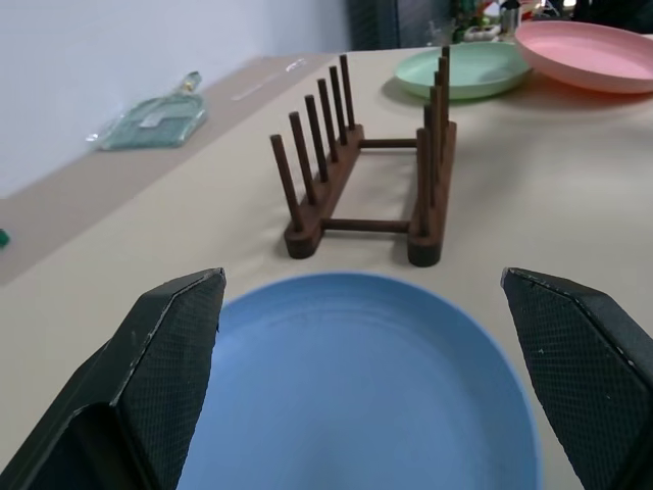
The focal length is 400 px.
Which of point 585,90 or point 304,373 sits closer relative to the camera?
point 304,373

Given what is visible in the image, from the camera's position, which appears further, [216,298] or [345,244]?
[345,244]

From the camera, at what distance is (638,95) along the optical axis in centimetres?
44.3

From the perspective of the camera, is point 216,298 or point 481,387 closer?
point 216,298

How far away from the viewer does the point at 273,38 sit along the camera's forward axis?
0.90m

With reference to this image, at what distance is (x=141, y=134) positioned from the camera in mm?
577

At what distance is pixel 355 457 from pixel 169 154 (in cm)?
47.0

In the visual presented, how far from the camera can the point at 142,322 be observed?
70 millimetres

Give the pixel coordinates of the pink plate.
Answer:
(592, 56)

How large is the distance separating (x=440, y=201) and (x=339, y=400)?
18.0 cm

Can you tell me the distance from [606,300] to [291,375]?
17.6cm

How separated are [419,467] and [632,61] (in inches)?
23.42

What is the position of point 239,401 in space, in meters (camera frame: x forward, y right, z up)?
(0.214, -0.045, -0.080)

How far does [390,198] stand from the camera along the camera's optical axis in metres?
0.36

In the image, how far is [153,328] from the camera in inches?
2.68

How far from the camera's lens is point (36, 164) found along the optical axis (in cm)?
53.3

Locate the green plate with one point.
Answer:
(464, 71)

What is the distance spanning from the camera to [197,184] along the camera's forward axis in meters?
0.45

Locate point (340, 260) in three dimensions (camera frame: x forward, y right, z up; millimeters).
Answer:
(304, 12, -8)
